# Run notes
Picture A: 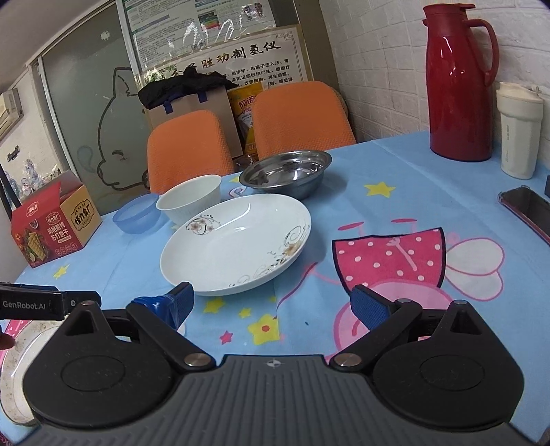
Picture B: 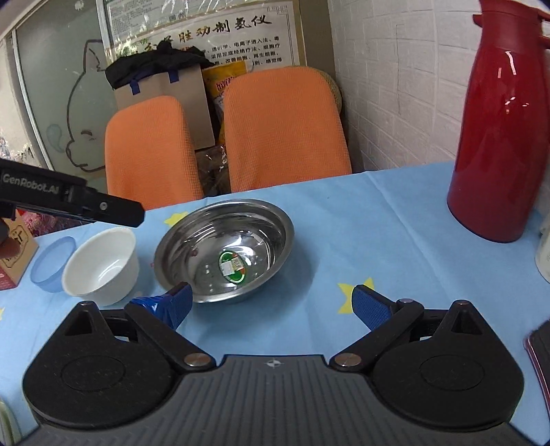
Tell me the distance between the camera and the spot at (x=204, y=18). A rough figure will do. About 86 centimetres
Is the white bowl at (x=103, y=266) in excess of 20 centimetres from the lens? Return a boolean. True
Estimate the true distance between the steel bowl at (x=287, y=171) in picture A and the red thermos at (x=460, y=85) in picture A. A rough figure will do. About 35 centimetres
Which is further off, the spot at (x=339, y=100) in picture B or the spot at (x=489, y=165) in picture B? The spot at (x=339, y=100) in picture B
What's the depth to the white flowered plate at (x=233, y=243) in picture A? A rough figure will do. About 32 centimetres
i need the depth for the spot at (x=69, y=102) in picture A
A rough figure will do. About 117 centimetres
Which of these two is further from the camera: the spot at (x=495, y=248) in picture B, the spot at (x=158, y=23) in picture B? The spot at (x=158, y=23) in picture B
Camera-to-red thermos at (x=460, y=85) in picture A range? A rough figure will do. About 30 centimetres
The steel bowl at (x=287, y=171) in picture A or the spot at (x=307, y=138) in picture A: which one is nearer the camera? The steel bowl at (x=287, y=171) in picture A
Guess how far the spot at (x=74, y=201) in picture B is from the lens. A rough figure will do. About 11 centimetres
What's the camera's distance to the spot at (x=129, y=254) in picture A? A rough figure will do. About 37 centimetres
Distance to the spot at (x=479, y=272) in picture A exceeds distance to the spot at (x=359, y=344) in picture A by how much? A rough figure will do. About 12 centimetres
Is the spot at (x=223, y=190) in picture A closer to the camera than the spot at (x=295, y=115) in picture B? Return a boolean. True
